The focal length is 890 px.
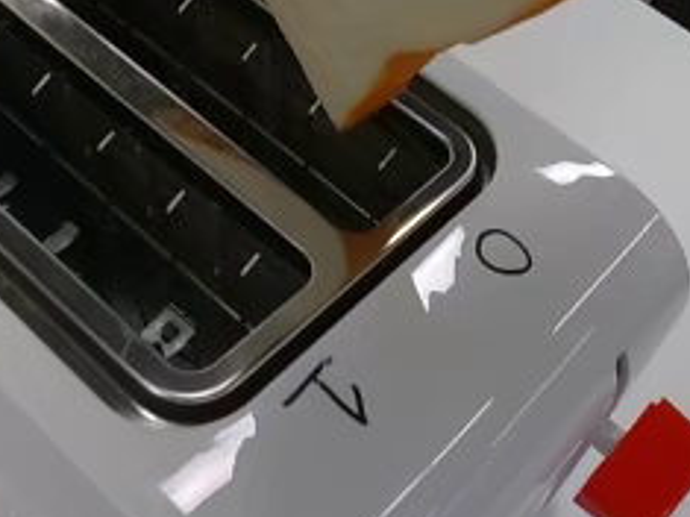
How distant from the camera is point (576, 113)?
20.02 inches

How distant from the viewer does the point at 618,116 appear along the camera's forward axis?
510 millimetres

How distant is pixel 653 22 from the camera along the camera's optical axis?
55.9 centimetres

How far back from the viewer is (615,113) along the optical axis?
0.511 meters

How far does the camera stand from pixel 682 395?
1.346 feet

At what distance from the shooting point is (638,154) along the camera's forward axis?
494mm

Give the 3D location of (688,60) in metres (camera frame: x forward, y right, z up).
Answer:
(0.541, 0.211, 0.122)

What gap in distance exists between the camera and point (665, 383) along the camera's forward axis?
0.413m

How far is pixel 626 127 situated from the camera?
1.657 ft

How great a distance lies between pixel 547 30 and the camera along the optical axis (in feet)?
1.791
